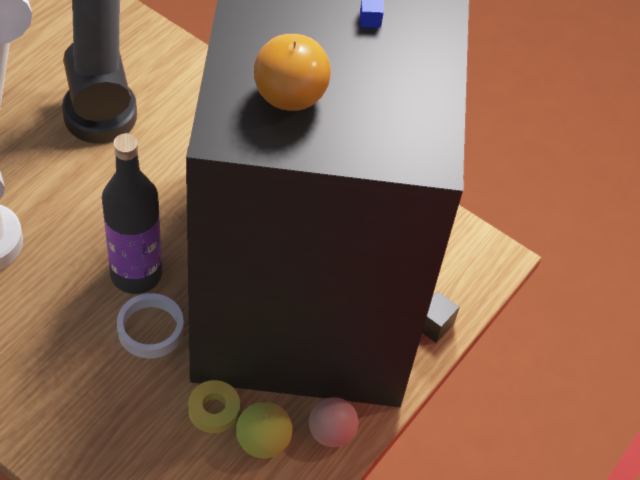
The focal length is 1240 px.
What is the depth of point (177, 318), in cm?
175.4
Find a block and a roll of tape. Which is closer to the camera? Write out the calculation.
Block: at (371, 13), depth ≈ 142.4 cm
Roll of tape: at (210, 419), depth ≈ 167.4 cm
Depths: 142.4 < 167.4
Closer: block
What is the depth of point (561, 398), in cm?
278.8
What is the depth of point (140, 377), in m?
1.72
